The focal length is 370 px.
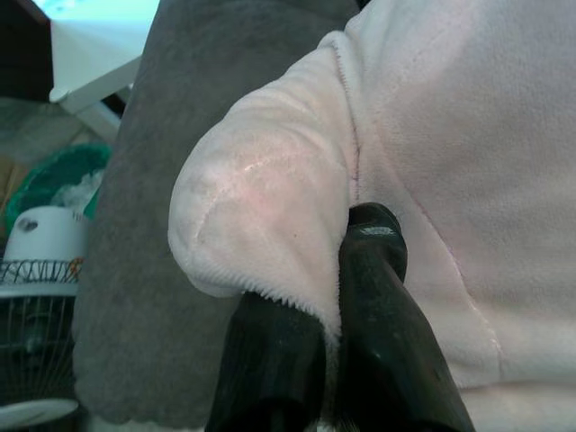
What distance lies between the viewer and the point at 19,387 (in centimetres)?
43.3

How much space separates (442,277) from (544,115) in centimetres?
4.2

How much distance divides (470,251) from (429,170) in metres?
0.022

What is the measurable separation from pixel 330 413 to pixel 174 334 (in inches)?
8.64

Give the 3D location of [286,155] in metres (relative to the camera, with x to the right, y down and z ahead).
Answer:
(-0.001, -0.012, 0.074)

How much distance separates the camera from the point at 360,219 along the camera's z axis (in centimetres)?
8.0

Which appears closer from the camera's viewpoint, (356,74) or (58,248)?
(356,74)

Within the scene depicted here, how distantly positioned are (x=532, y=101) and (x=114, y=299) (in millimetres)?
284

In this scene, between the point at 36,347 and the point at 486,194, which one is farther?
the point at 36,347

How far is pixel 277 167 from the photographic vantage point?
7.0 cm

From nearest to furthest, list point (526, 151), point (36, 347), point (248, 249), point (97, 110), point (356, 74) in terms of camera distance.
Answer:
1. point (248, 249)
2. point (526, 151)
3. point (356, 74)
4. point (36, 347)
5. point (97, 110)

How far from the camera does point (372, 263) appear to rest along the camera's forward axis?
0.208 ft

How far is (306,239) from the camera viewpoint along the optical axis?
6.4cm

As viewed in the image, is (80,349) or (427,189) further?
(80,349)

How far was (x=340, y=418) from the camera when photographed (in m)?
0.061

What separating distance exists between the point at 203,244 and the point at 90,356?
270 mm

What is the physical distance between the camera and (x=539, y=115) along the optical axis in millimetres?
78

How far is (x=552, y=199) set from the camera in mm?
80

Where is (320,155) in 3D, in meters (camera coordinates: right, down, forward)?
(0.007, -0.013, 0.080)

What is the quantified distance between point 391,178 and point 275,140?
3.6 centimetres

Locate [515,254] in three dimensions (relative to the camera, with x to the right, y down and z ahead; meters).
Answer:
(0.053, 0.010, 0.085)

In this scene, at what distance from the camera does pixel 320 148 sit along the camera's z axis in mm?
81

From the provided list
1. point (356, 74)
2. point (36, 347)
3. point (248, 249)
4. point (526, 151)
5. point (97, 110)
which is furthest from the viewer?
point (97, 110)
